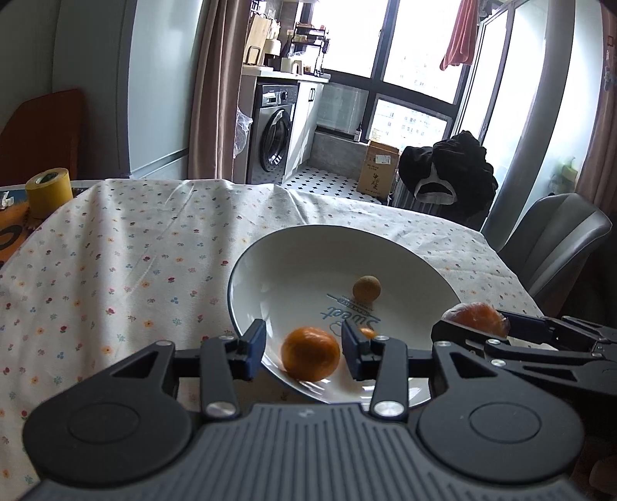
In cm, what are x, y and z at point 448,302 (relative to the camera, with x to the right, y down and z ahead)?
(13.5, 4.2, 24.3)

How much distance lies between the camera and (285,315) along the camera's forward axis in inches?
9.17

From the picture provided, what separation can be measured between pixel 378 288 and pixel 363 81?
2625 mm

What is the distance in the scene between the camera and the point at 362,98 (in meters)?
2.358

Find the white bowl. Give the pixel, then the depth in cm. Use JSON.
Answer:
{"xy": [270, 266], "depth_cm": 25.4}

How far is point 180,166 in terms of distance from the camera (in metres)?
1.006

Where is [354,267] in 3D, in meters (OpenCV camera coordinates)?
(0.052, 0.011, 0.290)

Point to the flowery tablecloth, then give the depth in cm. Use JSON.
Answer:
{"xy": [115, 261], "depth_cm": 23.8}

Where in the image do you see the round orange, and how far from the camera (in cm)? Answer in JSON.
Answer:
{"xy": [311, 353], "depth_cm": 16.8}

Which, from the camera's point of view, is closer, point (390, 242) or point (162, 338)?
point (162, 338)

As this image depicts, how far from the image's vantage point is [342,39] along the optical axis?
2.098 m

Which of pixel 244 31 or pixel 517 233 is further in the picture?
pixel 517 233

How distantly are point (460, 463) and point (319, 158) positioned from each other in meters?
2.833

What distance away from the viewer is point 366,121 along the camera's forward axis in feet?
8.043

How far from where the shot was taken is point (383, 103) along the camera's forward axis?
2336 mm

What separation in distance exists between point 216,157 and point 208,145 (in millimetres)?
68

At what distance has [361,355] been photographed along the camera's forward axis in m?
0.100

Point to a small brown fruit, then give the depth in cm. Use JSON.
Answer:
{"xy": [366, 289], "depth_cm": 25.4}

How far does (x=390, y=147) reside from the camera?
7.491 feet

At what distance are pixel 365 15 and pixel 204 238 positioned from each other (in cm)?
279.0
